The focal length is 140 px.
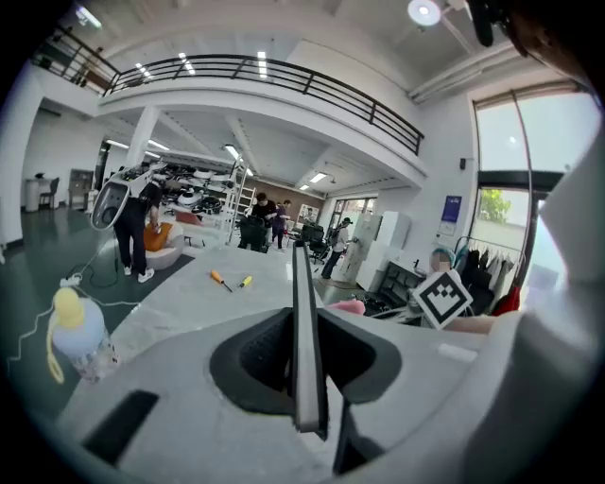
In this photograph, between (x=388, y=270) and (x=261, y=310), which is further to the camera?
(x=388, y=270)

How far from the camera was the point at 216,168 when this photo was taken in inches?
81.16

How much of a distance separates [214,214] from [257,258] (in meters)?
1.605

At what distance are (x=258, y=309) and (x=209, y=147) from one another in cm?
575.0

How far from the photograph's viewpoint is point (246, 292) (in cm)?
56.1

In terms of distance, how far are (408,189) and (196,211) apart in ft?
13.517

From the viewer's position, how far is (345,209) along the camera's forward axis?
511.8 centimetres

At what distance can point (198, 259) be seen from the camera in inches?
26.62

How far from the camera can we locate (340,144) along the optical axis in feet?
6.615

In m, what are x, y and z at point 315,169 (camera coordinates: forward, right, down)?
(3.950, 0.379, -1.994)

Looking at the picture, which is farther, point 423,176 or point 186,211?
point 423,176

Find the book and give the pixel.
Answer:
(301, 283)

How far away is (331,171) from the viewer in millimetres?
4082

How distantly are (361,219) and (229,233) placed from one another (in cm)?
305.8

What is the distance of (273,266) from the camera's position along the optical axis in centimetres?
91.4

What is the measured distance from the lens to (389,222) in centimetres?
258.7

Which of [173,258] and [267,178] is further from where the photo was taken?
[267,178]

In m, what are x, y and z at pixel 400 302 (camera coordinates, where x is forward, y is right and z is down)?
(2.010, 1.661, 1.103)
